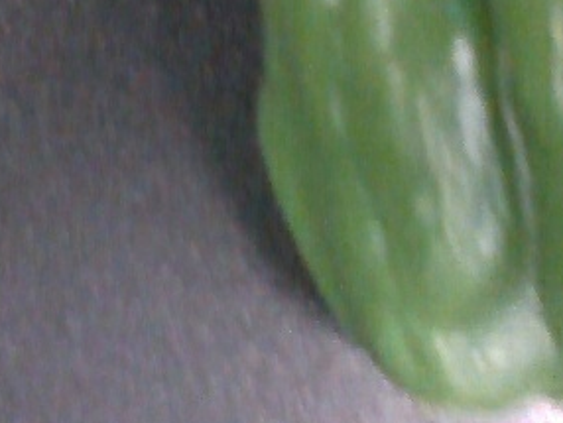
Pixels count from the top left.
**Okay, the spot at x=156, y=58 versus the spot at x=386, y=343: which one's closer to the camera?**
The spot at x=386, y=343

